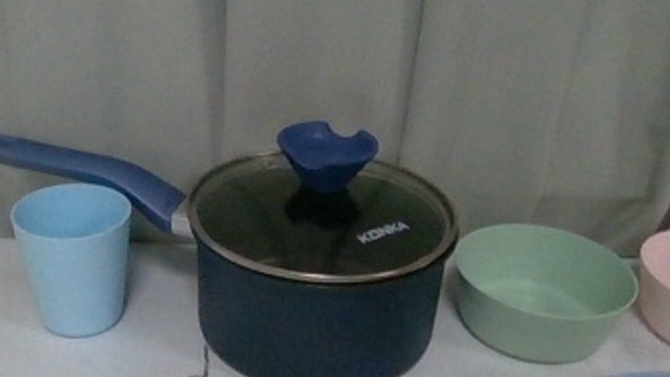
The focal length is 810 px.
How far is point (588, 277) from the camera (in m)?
0.58
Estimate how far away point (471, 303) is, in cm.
54.3
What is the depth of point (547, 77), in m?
0.54
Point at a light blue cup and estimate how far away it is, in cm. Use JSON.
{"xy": [73, 261], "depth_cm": 50.3}
